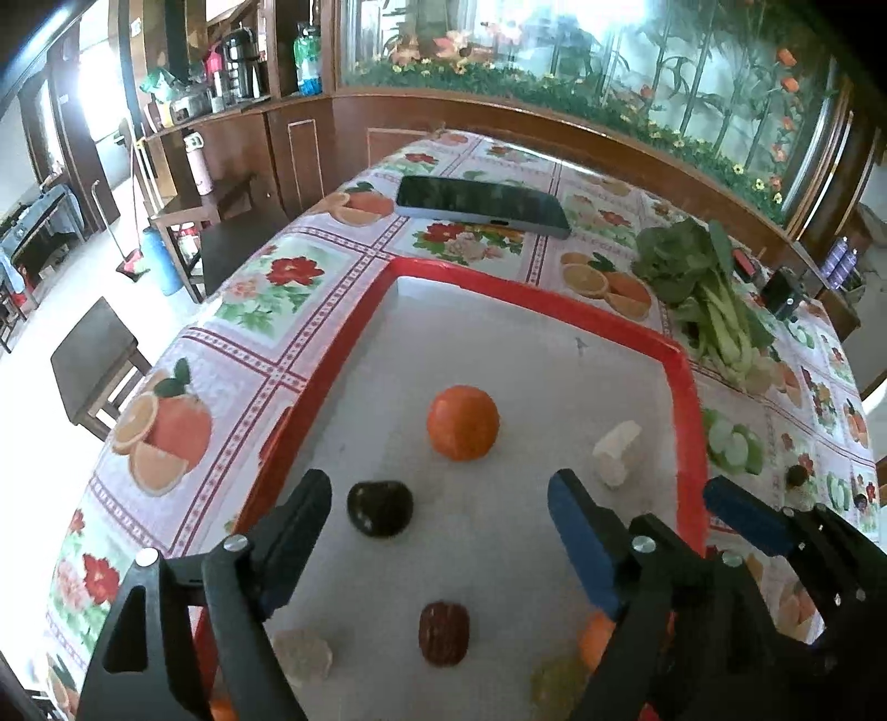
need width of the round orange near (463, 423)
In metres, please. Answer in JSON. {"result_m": 0.033}
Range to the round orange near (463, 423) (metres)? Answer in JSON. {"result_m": 0.145}
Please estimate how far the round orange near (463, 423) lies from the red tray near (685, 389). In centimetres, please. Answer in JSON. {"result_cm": 14.4}
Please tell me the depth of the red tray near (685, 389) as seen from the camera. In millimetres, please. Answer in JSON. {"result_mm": 170}
